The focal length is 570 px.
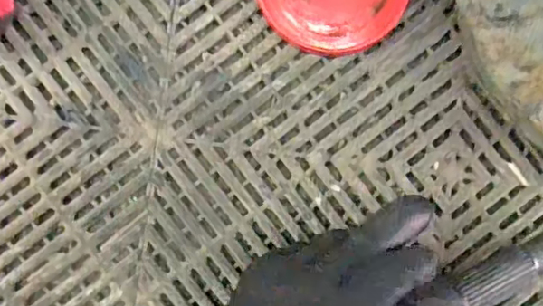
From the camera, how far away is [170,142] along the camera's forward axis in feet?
1.282

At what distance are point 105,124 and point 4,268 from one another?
0.117m

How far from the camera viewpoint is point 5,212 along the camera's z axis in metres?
0.389

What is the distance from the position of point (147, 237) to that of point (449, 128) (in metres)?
0.218

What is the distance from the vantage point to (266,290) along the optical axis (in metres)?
0.288

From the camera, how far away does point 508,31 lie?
0.981 feet

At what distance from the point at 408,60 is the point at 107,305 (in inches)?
10.32

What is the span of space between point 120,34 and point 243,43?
0.271 feet

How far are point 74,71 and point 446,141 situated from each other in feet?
0.836

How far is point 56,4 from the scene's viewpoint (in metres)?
0.393

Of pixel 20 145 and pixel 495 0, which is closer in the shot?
pixel 495 0

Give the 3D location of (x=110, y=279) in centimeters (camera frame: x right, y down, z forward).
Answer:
(-10.8, 8.5, 38.6)

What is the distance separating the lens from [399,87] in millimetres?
390

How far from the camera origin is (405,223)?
0.306 m

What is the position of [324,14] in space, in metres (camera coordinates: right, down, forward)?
(0.036, -0.092, 0.387)

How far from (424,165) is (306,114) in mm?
88

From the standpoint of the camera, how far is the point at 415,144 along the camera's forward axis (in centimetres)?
38.8

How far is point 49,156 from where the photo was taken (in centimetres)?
38.9

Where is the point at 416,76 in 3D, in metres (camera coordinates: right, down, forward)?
(0.099, -0.052, 0.391)

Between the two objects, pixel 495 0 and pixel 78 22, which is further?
pixel 78 22

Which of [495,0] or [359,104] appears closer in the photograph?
[495,0]
